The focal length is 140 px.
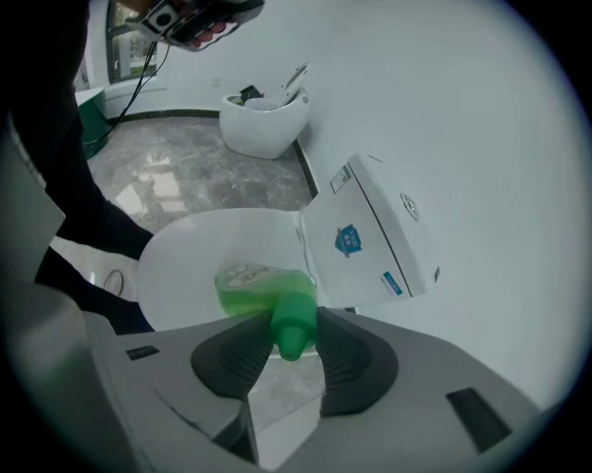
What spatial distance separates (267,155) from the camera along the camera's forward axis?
1.564m

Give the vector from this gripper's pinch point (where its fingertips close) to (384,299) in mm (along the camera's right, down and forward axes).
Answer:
(274, 136, 241)

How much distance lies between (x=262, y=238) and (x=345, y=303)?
1.269 feet

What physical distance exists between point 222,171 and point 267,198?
0.589m

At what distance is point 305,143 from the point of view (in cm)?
154.9

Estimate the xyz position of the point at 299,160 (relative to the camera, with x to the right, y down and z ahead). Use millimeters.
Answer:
(79, -1037, 1785)

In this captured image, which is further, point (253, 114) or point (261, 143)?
point (261, 143)

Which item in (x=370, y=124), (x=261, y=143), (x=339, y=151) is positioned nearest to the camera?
(x=370, y=124)

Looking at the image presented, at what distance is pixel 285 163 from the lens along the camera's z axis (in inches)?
67.53

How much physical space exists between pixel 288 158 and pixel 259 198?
83.3 cm

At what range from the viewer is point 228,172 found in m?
1.358

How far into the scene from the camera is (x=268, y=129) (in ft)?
4.027

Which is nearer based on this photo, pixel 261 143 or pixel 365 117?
pixel 365 117

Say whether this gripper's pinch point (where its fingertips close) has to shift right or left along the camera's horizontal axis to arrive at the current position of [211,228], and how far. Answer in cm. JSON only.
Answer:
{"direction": "left", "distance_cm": 27.2}

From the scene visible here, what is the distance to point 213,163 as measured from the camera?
1.331 metres

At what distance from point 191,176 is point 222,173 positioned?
0.322 m

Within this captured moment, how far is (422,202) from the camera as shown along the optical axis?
1.801 ft

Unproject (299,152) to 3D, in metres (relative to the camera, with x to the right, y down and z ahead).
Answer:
(0.078, -1.125, 1.736)

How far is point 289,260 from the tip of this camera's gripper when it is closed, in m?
0.422

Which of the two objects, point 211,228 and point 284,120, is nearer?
point 211,228

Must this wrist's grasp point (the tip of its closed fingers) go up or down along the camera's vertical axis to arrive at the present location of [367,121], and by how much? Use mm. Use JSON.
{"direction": "up", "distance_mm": 854}

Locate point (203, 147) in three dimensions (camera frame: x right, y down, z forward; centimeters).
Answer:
(-109.4, -108.2, 137.1)

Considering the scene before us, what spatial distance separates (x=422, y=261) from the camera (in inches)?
12.42

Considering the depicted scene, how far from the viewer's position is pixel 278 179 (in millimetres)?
1563

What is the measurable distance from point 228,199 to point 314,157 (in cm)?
101.5

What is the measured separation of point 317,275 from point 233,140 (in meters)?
1.674

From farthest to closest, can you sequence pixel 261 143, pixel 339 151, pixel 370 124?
1. pixel 261 143
2. pixel 339 151
3. pixel 370 124
